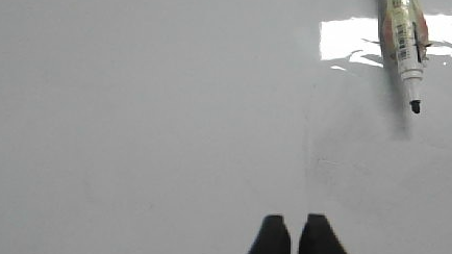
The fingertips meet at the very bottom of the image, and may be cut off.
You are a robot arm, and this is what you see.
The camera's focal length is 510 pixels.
> How far apart sideways are the gripper tips and the marker @ (400,14), and in what direction, in centimetres?
Roughly 7.0 cm to the right.
> How far forward until the jaws are level with the marker @ (400,14), in centimetres?
22.3 cm along the approach axis.
> My hand camera: how far up or down to the marker @ (400,14) from my aim, in centimetres?
About 1.3 cm up.
